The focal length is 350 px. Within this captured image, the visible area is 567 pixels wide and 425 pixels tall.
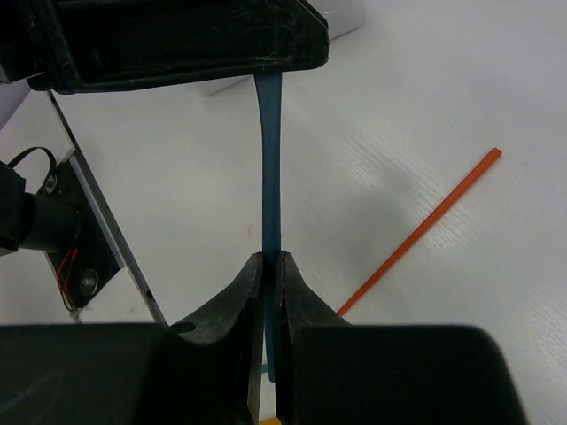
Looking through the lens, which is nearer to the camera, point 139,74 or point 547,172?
point 139,74

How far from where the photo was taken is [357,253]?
27.4 centimetres

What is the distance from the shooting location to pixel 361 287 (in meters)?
0.27

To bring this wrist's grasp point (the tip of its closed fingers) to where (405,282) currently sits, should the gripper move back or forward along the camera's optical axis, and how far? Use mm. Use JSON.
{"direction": "forward", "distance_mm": 105}

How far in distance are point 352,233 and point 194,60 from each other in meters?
0.20

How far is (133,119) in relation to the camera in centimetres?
43.1

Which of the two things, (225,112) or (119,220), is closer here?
(225,112)

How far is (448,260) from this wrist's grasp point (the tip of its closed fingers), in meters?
0.15

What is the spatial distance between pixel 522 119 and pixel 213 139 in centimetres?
27.2

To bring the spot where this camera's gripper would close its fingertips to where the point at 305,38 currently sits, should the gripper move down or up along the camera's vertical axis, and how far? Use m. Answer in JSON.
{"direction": "up", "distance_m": 0.076}

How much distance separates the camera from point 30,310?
0.44 m

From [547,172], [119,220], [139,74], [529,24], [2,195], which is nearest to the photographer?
[139,74]

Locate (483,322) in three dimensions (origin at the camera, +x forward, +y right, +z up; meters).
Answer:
(0.228, 0.130, -0.071)

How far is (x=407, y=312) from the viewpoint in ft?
0.82

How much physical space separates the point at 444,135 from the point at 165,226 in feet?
0.91

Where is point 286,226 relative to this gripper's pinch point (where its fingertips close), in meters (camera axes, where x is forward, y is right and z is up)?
(0.157, 0.007, 0.010)

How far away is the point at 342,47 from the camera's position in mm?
320

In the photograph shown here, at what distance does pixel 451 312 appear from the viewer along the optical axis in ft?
0.78

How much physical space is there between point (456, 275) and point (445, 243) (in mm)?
24

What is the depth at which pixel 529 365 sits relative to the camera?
0.21 m

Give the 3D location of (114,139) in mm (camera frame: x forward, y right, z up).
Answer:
(438, -215, 95)

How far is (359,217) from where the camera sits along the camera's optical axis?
280 millimetres

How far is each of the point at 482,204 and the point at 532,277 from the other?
0.06m

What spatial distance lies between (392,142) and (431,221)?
0.07m

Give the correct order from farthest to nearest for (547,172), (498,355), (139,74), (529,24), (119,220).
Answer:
(119,220) → (529,24) → (547,172) → (139,74) → (498,355)

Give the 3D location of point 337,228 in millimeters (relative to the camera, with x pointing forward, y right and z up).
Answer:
(285, 42, -11)

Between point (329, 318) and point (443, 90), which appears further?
point (443, 90)
